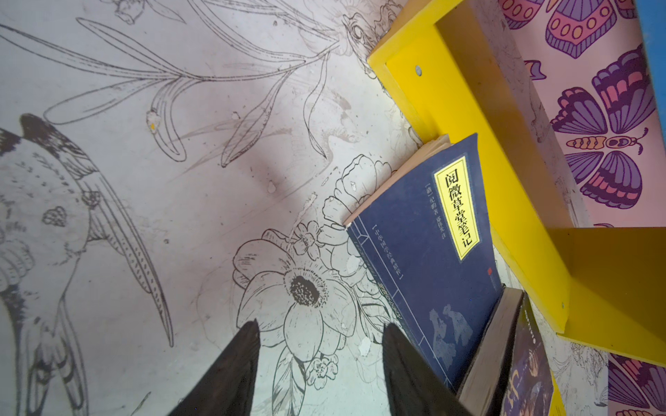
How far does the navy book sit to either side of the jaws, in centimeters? right by 8.8 cm
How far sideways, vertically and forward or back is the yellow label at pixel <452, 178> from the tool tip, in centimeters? right by 11.7 cm; up by 1.5 cm; forward by 12.7 cm
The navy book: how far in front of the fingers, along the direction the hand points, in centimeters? roughly 10.5 cm
